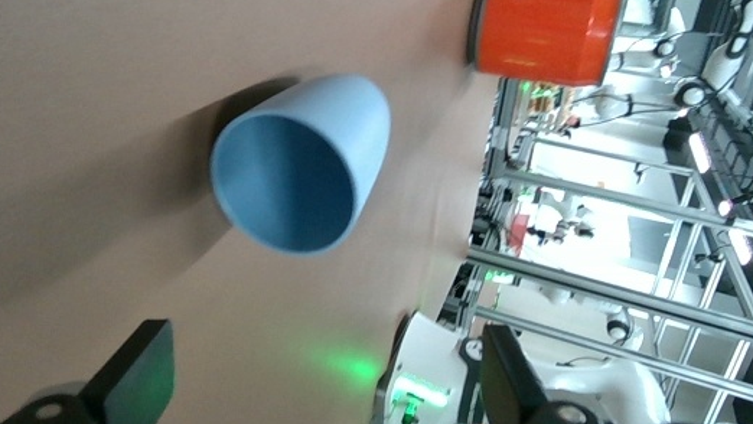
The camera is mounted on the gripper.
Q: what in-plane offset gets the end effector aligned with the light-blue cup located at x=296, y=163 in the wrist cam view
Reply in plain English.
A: Getting the TCP in line with the light-blue cup located at x=296, y=163 takes 2.9 cm to the left and 3.9 cm up.
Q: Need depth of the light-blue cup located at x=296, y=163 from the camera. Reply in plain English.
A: The light-blue cup located at x=296, y=163 appears at a camera distance of 32.2 cm.
